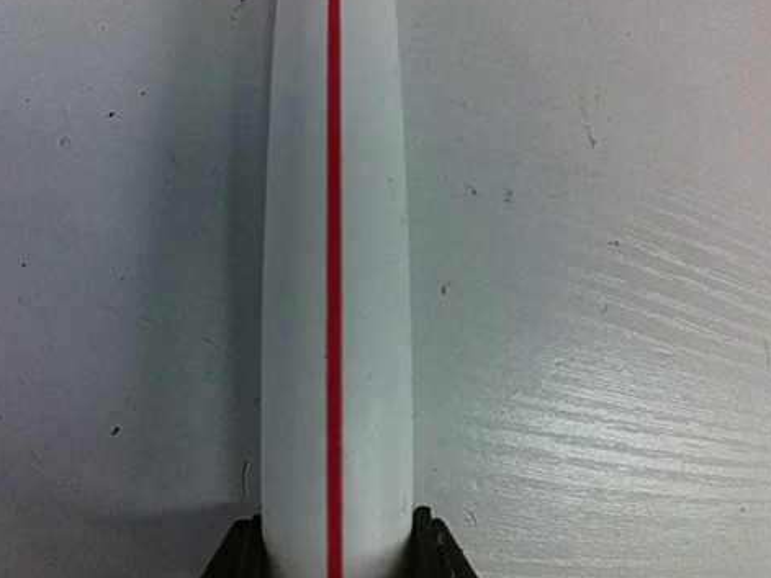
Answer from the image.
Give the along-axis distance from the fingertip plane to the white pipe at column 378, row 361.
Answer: 2.0 centimeters.
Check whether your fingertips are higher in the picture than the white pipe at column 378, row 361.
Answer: No.
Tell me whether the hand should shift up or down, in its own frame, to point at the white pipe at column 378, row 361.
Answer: Up.
